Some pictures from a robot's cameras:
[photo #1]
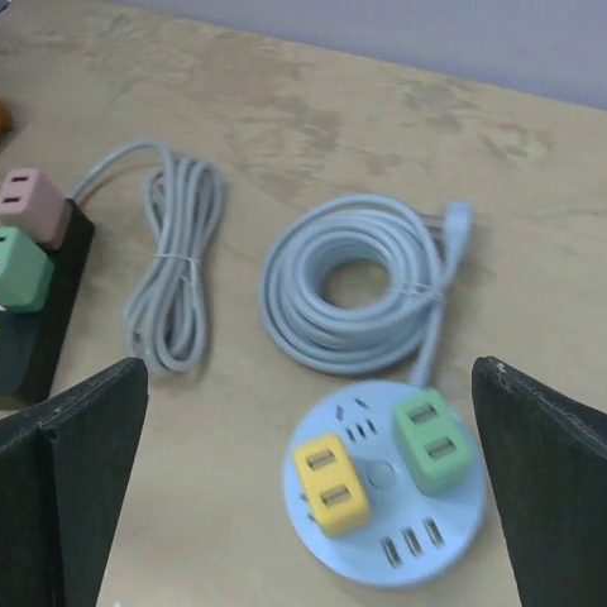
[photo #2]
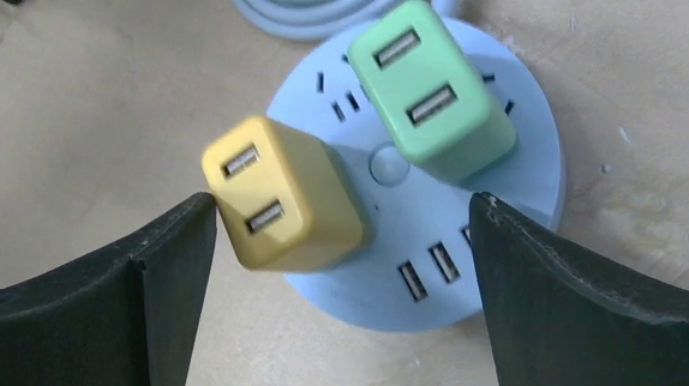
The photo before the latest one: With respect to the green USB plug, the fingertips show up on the right side of the frame.
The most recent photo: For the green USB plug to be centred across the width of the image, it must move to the left.
